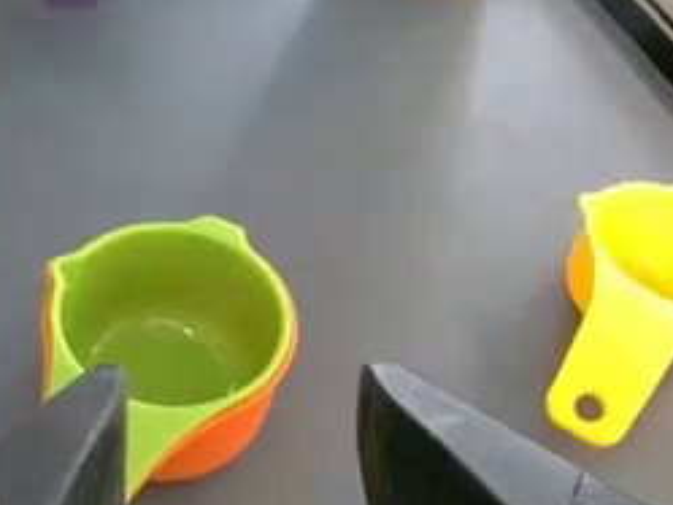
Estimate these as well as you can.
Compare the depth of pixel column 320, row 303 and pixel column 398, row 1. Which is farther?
pixel column 398, row 1
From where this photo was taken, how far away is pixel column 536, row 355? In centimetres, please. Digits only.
39.9
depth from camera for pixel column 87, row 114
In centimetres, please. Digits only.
44.3
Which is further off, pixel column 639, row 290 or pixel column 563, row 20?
pixel column 563, row 20
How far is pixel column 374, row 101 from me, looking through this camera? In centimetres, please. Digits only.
50.0
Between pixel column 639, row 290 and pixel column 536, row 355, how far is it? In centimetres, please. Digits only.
5.1
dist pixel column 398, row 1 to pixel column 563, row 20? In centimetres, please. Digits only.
10.7
